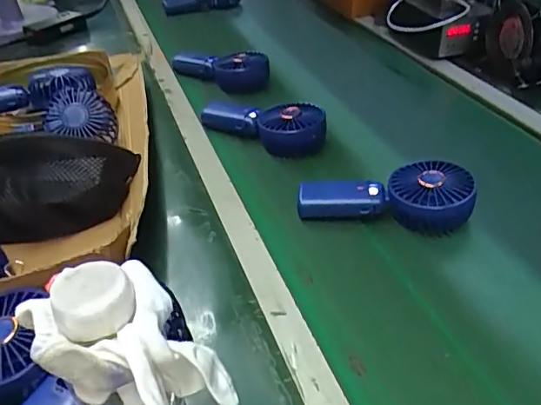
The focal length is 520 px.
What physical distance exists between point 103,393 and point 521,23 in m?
0.77

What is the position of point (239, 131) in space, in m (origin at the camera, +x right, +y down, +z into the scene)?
(-0.043, -0.098, 0.718)

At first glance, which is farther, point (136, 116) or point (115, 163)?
point (136, 116)

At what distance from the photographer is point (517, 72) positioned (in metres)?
0.79

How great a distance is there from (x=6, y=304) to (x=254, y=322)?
20.2cm

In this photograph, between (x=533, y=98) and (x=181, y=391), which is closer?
(x=181, y=391)

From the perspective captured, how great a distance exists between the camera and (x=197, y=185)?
23.70 inches

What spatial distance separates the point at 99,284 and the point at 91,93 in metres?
0.42

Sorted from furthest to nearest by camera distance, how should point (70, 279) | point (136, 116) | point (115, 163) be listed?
point (136, 116), point (115, 163), point (70, 279)

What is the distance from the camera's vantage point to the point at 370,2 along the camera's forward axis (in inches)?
41.78

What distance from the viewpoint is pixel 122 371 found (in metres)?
0.27

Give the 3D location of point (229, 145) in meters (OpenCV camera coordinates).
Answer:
(-0.058, -0.081, 0.734)

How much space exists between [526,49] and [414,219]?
0.42 metres

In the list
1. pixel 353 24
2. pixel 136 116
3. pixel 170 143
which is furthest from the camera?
pixel 353 24

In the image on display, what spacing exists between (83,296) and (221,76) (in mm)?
637

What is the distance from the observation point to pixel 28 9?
40.91 inches

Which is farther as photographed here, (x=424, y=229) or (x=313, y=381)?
(x=424, y=229)

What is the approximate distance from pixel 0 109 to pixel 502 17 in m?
0.75

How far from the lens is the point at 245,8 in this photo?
1.26 meters

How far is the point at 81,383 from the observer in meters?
0.27

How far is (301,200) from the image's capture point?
558 millimetres

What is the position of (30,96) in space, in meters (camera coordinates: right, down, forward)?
(-0.316, -0.139, 0.684)

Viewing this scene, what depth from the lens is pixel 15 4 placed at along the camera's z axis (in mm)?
980
